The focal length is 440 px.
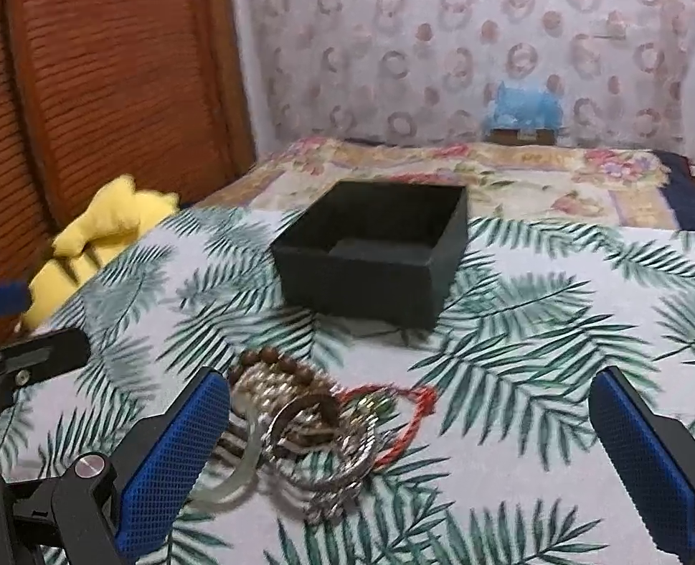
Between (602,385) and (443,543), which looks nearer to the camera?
(602,385)

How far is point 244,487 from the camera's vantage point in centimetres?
22.9

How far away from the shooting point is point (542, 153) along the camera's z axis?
4.284 ft

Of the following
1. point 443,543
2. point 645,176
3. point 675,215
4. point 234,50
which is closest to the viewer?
point 443,543

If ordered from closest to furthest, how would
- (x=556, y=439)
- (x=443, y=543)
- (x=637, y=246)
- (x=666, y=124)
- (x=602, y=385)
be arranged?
(x=602, y=385)
(x=443, y=543)
(x=556, y=439)
(x=637, y=246)
(x=666, y=124)

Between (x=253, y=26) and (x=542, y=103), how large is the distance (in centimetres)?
160.0

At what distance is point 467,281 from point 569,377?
0.125m

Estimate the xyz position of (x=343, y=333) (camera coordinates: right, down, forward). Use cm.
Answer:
(-0.3, 3.7, 32.5)

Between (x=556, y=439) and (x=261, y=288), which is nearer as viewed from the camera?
(x=556, y=439)

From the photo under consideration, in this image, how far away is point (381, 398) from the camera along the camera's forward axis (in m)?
0.267

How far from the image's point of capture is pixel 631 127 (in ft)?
5.531

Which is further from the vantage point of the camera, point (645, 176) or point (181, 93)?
point (181, 93)

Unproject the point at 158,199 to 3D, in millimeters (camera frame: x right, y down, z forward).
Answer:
(-398, -162, 850)

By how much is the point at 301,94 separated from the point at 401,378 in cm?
228.3

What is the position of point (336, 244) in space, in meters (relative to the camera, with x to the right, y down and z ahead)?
(-0.010, -0.036, 0.423)

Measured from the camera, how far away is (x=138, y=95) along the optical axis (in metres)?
1.075

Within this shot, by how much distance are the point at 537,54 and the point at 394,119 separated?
79.9 cm

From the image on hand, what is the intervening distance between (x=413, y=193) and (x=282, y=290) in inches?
5.70

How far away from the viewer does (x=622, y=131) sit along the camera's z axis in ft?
5.626

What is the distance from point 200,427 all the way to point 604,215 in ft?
3.635

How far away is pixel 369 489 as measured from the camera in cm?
21.8

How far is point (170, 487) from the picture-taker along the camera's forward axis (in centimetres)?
8.3

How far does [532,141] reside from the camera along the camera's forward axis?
172.9 centimetres
